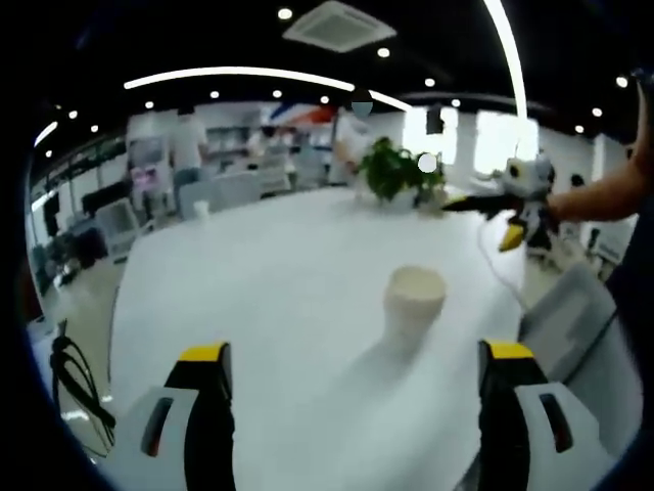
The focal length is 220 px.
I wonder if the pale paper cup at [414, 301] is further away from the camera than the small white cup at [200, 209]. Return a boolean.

false

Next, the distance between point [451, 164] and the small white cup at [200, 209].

5.813 m

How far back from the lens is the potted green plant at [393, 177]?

0.826 m

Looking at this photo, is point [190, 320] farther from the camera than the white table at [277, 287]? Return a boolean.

false

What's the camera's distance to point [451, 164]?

4.993 m

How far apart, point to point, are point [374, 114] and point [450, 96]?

3.056 m

